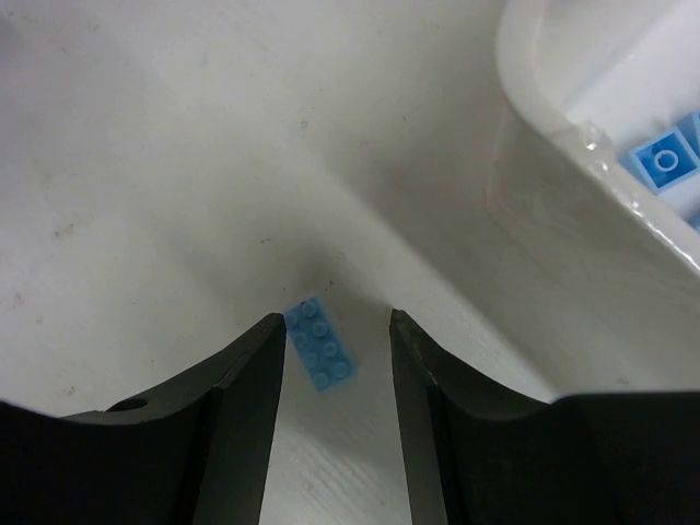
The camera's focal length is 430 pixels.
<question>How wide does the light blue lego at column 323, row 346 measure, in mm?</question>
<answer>Something like 16 mm.</answer>
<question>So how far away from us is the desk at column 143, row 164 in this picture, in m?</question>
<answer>Looks like 0.168 m.</answer>
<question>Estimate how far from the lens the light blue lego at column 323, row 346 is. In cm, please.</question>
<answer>The light blue lego at column 323, row 346 sits about 15.5 cm away.</answer>
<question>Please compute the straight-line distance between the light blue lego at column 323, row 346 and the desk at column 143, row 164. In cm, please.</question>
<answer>They're about 10.0 cm apart.</answer>
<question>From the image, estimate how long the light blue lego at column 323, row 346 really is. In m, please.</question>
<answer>0.032 m or so.</answer>
